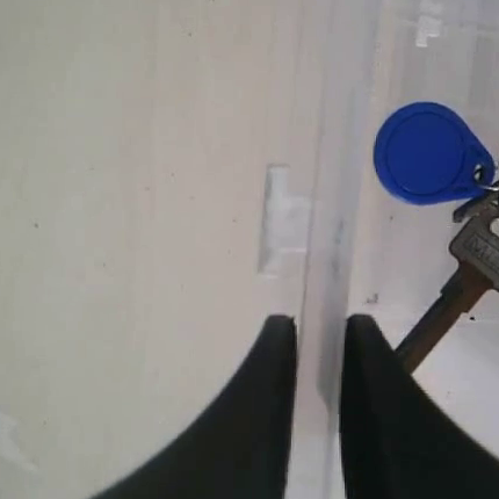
[request] Ignoring left-right and up-down, how far ahead of the fingers along the gripper's axis is the open drawer at (316, 89)? Round it.
[reply] roughly 22 centimetres
[request] I'd like to know the vertical offset, gripper frame, from my fingers' line to the open drawer at (316, 89). Round it.
[reply] 2 centimetres up
